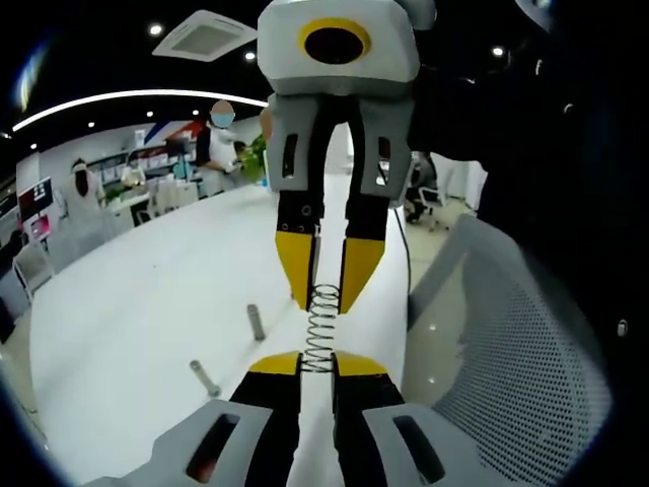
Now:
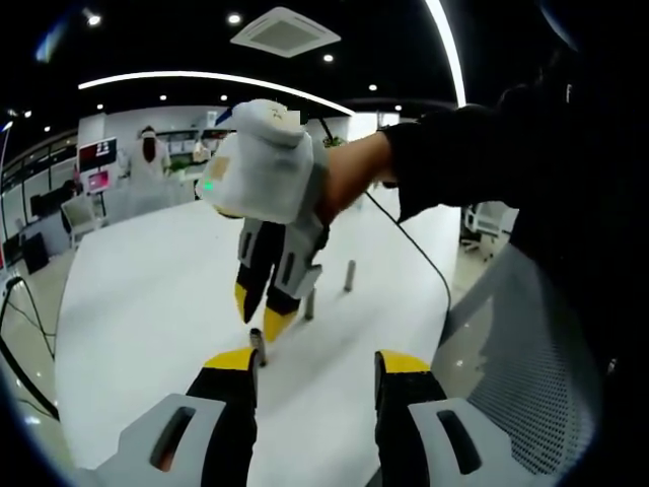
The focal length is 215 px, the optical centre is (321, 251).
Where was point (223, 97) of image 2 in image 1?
[149, 114]
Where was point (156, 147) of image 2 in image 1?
[88, 179]
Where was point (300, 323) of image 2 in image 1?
[253, 345]
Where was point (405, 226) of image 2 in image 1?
hidden
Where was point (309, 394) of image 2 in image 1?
hidden
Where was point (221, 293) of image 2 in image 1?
[167, 331]
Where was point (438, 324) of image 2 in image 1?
[401, 313]
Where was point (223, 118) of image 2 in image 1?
[151, 135]
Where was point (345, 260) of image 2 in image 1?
hidden
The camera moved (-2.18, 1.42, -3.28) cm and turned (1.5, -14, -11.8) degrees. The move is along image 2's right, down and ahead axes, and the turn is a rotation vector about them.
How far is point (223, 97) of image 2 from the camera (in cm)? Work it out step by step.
Match in image 1: (149, 114)
Lens distortion: too large to triangulate
Depth ≈ 392.3 cm
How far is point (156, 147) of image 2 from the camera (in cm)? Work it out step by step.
Match in image 1: (88, 179)
Lens distortion: too large to triangulate
Depth ≈ 158.7 cm
